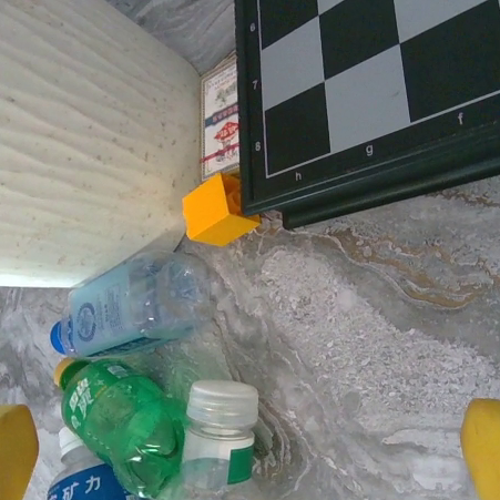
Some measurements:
Trimming the image upward from its lower edge, which of the blue-labelled bottle near <149, 300> or the green bottle near <122, 415> is the first to be trimmed off?
the green bottle
Would the yellow cube near <215, 221> have a smaller row number than the blue-labelled bottle near <149, 300> in an image array where row 0 is the top?
yes
Suppose wrapping paper unrolled sideways across the frame reached the yellow cube near <215, 221> first and the green bottle near <122, 415> second. Which edge, right or left, did it start at?
right
Sweeping a ruler's edge top-to-bottom across the picture, which object does it meet first, the green bottle near <122, 415> or the yellow cube near <215, 221>?
the yellow cube
If a pointer landed on the yellow cube near <215, 221> when it was meant for the green bottle near <122, 415>, which direction would correct it, right or left?
left
Gripper shoves the blue-labelled bottle near <149, 300> sideways, camera view: which way does it go, left or right?
left
